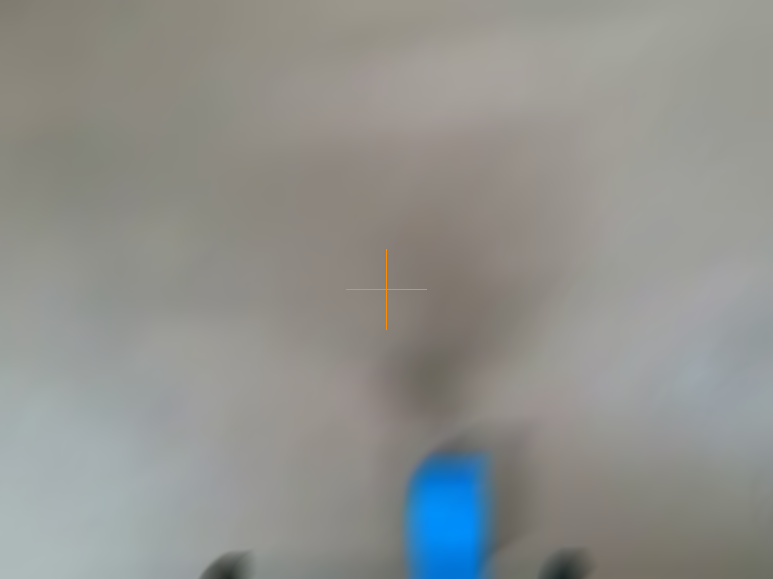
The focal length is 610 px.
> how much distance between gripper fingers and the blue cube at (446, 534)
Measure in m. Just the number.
0.017
